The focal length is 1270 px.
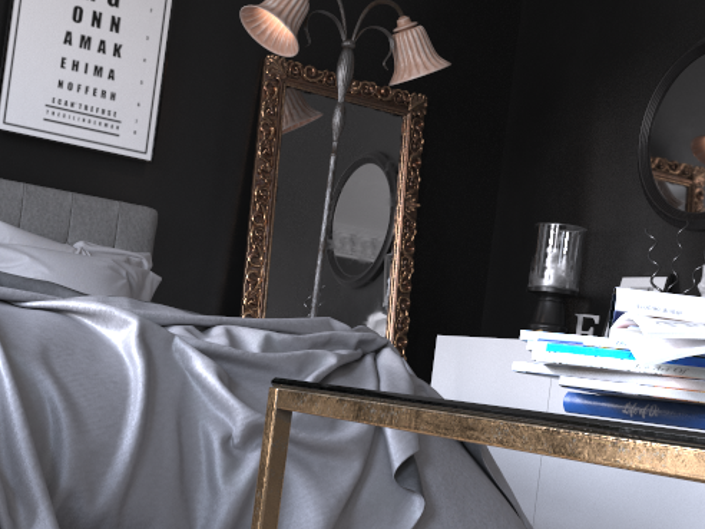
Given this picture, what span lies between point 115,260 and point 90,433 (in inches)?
98.6

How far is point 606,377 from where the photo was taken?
3.97ft

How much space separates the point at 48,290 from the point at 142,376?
2.06 ft

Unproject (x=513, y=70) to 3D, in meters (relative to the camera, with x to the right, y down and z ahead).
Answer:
(0.92, -1.10, 7.37)

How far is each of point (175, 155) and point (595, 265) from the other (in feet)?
7.15

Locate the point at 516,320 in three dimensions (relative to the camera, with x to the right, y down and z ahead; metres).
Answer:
(0.89, 0.31, 6.96)

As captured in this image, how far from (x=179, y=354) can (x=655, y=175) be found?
3.44m

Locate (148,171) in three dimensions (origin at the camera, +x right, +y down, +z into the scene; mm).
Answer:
(-999, -453, 6224)

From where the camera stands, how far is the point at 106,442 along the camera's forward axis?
3.12 m

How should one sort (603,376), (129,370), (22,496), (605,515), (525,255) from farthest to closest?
(525,255), (605,515), (129,370), (22,496), (603,376)

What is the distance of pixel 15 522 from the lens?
284 cm

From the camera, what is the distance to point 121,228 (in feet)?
19.6

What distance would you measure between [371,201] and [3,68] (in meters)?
2.03

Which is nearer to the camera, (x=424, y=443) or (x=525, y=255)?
(x=424, y=443)

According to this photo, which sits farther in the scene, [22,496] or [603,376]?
[22,496]

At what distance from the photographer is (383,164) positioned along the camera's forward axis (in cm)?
684

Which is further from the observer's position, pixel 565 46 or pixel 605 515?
pixel 565 46

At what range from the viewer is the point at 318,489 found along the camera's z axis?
335 centimetres

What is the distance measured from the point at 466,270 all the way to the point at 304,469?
392 cm

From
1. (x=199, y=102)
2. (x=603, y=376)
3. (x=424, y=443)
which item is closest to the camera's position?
(x=603, y=376)

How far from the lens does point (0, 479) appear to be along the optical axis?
2823mm

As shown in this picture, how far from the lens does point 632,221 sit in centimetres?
631

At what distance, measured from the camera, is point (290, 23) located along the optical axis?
5743mm
